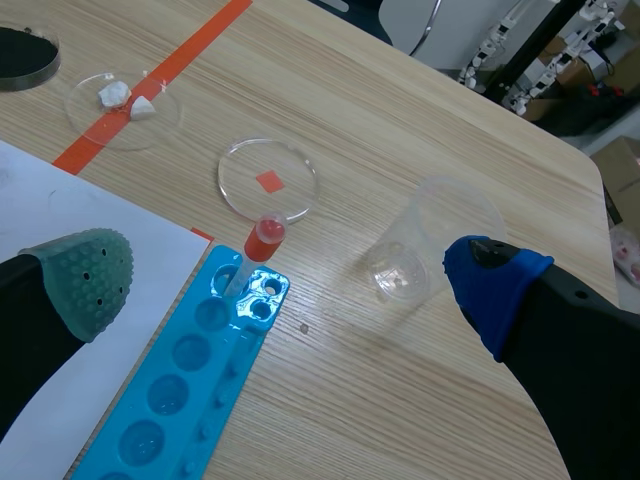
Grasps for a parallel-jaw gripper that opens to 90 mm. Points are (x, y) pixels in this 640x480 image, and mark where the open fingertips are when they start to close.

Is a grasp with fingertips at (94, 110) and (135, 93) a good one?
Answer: Yes

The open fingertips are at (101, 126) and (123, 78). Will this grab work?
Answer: Yes

